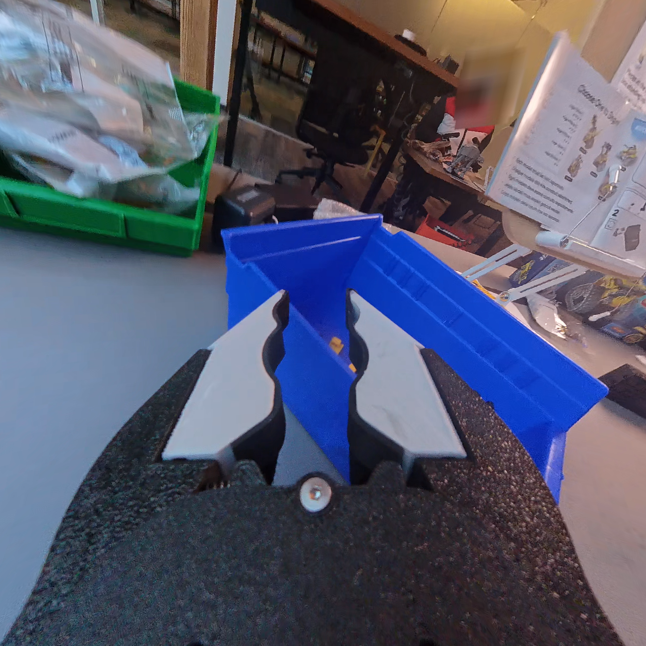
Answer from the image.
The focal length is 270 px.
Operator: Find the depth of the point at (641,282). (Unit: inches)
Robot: 21.3in.
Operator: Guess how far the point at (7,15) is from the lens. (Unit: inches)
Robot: 9.2in.
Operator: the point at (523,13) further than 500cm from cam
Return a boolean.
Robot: False
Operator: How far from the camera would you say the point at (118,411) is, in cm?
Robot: 18.4cm.
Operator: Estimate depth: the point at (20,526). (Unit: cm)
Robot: 13.6cm.
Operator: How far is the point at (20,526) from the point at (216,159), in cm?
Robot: 254.3cm.
